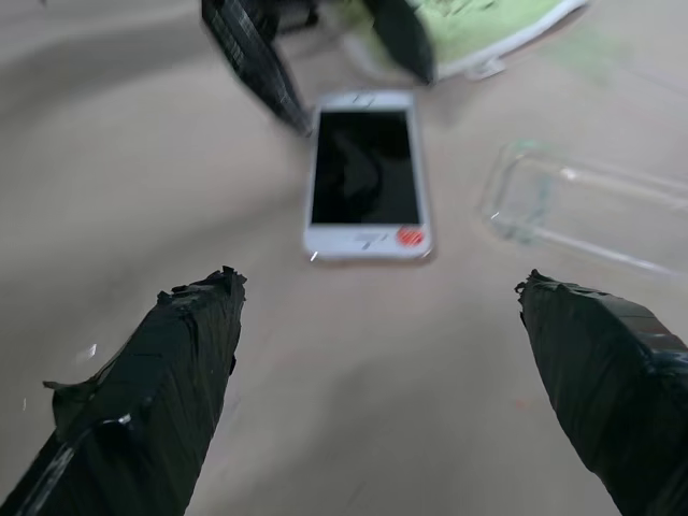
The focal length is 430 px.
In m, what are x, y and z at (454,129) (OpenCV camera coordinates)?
(0.062, -0.069, 0.227)

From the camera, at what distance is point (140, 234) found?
18.8 cm

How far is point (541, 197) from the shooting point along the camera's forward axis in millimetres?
195

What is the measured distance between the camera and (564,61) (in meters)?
0.257

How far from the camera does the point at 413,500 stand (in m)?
0.122

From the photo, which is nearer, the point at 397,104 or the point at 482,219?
the point at 482,219

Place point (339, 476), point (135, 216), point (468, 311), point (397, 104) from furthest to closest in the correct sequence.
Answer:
point (397, 104)
point (135, 216)
point (468, 311)
point (339, 476)

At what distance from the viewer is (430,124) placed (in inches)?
9.10

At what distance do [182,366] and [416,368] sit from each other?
0.099 metres

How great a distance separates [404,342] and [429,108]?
14.6cm

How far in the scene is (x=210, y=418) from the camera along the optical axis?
0.079m

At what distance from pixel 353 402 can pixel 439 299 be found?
0.173ft

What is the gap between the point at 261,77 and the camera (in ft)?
0.563

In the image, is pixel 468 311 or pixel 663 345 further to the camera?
pixel 468 311

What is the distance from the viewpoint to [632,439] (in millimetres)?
63

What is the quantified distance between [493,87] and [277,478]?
234 mm

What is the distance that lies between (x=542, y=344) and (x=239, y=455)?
3.76 inches

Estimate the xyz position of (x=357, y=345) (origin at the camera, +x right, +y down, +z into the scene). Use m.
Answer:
(0.007, 0.032, 0.155)

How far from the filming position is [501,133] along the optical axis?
0.733 feet

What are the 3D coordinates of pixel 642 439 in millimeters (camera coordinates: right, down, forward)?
(44, 26, 61)

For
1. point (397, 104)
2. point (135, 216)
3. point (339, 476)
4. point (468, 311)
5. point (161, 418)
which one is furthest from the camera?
point (397, 104)

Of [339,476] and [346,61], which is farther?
[346,61]
